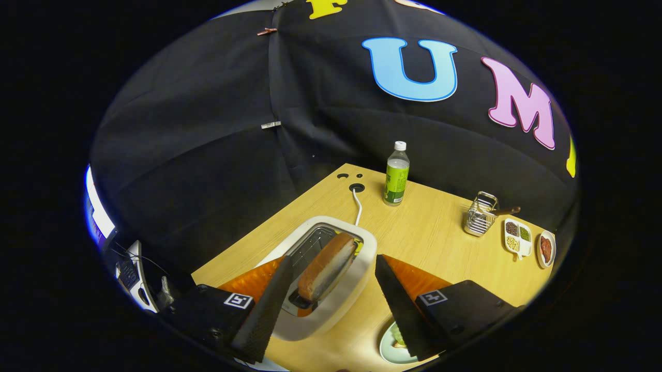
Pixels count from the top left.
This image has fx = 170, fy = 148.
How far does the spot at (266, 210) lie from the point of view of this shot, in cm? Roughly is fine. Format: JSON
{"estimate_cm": 86}
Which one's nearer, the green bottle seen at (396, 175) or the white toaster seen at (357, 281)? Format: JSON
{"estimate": "white toaster"}
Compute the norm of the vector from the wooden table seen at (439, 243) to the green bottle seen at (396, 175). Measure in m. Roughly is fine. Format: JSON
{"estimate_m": 0.24}
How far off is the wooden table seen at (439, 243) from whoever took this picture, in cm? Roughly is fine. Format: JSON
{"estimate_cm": 36}
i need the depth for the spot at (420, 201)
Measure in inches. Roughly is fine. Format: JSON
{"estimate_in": 20}
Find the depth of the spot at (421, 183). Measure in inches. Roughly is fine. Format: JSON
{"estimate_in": 25}
